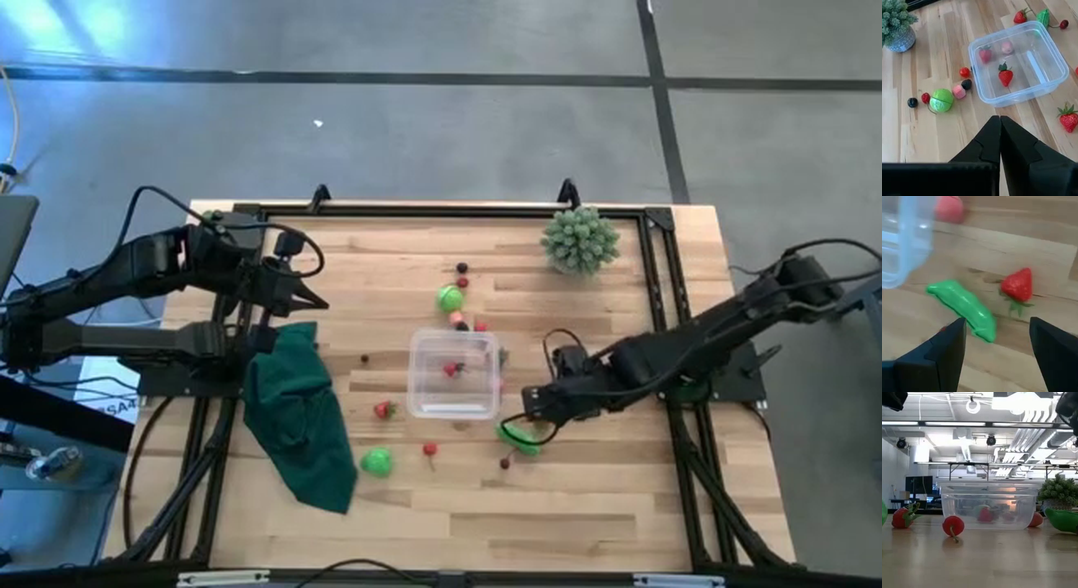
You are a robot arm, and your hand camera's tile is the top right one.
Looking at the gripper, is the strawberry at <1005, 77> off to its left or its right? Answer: right
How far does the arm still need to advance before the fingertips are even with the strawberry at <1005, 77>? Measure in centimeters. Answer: 30.4
